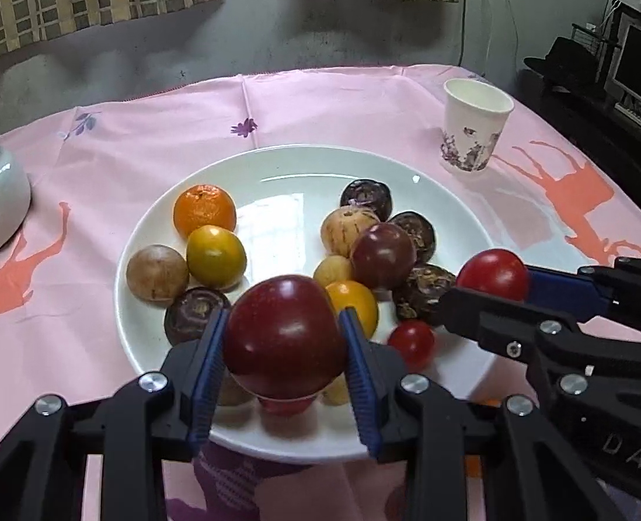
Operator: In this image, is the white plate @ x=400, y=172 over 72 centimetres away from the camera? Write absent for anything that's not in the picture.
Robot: No.
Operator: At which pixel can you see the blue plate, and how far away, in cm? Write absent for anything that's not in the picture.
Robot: absent
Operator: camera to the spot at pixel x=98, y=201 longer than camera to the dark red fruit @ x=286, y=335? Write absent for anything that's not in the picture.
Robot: Yes.
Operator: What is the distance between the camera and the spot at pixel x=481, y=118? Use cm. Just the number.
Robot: 27.9
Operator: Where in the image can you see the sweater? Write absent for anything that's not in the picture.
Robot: absent
